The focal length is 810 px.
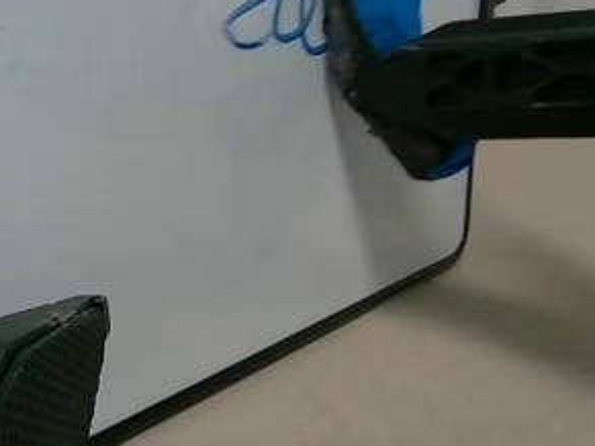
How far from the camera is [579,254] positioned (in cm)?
32.8

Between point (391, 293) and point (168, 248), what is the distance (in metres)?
0.103

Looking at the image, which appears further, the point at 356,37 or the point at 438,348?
the point at 438,348

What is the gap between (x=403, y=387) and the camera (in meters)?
0.220

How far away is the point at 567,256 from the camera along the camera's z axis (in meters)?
0.324

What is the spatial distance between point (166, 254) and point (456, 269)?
148mm

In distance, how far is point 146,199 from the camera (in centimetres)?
16.9

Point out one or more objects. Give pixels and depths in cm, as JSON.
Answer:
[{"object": "scribble", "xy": [268, 21], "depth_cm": 19.0}]

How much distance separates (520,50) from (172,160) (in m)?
0.078

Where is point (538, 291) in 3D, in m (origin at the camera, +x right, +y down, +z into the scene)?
(0.087, 0.025, 0.289)

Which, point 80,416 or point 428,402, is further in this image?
point 428,402

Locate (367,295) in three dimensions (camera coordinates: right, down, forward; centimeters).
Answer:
(2.1, 2.2, 24.7)

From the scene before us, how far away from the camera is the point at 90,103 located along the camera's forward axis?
0.154 meters

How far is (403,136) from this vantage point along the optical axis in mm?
206

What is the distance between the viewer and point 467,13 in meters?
0.265

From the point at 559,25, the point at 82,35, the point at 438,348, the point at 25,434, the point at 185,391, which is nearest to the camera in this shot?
the point at 25,434

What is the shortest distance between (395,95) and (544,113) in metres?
0.037

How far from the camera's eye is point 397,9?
0.660 feet
